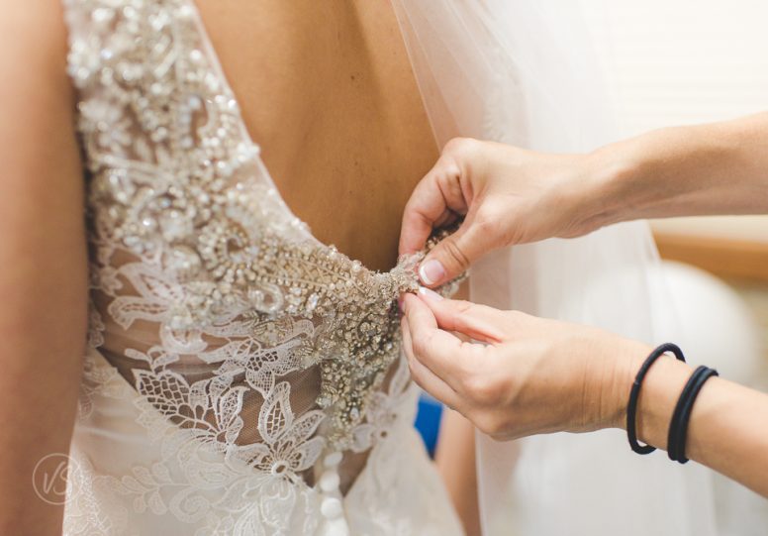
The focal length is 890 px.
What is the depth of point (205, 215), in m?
0.45
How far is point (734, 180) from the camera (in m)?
0.61
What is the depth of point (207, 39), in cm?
43.3
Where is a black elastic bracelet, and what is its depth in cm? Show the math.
Location: (637, 391)
Edge pixels: (629, 446), (661, 345)
Span in the image = sqrt((661 - 629)**2 + (446 - 345)**2) = 106 px
Physical span ~ 6.0 cm
Depth = focal length * physical span / span in the image = 890 * 6.0 / 106 = 50.4 cm
